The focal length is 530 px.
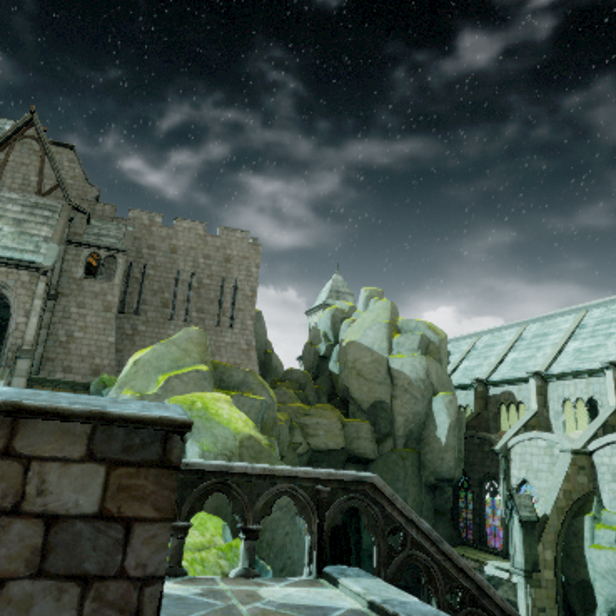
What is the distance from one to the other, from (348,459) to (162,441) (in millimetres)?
35027

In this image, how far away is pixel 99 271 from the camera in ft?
105

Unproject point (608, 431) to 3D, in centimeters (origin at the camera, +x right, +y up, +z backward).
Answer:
(1666, -673, -3202)

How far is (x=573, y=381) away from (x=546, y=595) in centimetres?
1365

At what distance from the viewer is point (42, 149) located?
32.0 meters

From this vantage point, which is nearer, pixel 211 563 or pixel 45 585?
pixel 45 585

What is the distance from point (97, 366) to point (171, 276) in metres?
8.41

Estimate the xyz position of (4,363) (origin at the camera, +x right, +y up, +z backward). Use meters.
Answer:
(-15.22, -2.68, -25.91)

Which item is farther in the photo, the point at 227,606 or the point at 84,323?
the point at 84,323

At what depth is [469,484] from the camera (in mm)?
39877

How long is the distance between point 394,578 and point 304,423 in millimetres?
29096

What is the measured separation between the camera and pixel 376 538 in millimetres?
7358

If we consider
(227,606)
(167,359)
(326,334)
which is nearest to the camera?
(227,606)

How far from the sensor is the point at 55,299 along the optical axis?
3002cm

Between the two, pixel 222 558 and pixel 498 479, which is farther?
pixel 498 479

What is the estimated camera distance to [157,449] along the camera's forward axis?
3.51 m

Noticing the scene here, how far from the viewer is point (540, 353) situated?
1653 inches

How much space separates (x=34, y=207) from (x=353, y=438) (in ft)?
82.3

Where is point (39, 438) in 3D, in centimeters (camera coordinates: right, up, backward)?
(-167, -79, -326)

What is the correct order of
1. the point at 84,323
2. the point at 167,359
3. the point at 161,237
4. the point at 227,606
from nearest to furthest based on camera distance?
1. the point at 227,606
2. the point at 167,359
3. the point at 84,323
4. the point at 161,237

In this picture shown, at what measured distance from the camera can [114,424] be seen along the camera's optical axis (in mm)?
3416

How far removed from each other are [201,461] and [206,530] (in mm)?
6594

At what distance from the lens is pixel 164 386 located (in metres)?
23.1
